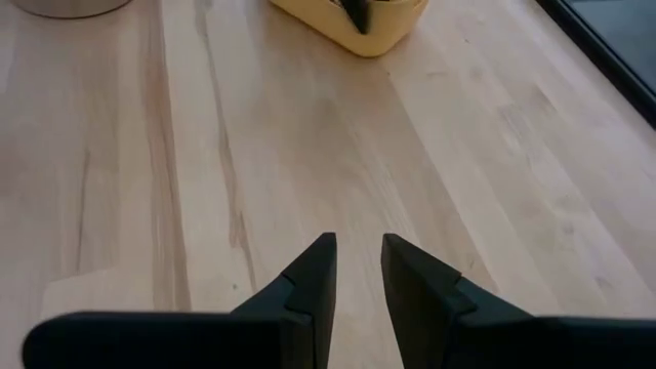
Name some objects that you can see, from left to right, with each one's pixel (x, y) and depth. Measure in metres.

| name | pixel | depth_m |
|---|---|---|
| yellow plastic container | [390, 22] | 0.349 |
| black framed panel | [619, 36] | 0.431 |

